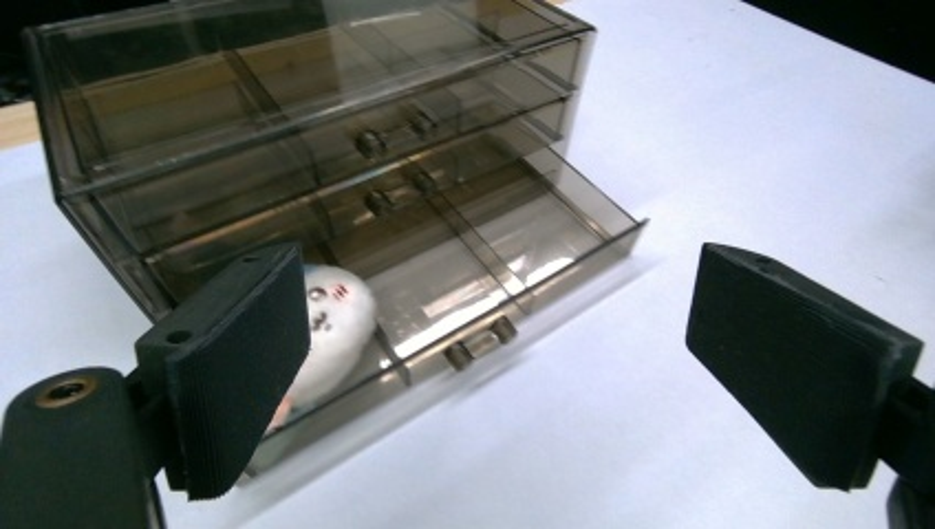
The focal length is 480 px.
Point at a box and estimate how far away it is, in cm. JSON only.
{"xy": [345, 126], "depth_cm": 18.9}
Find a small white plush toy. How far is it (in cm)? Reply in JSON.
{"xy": [338, 298], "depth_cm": 20.1}
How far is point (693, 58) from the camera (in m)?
0.437
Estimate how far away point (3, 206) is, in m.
0.282
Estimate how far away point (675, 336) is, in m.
0.246
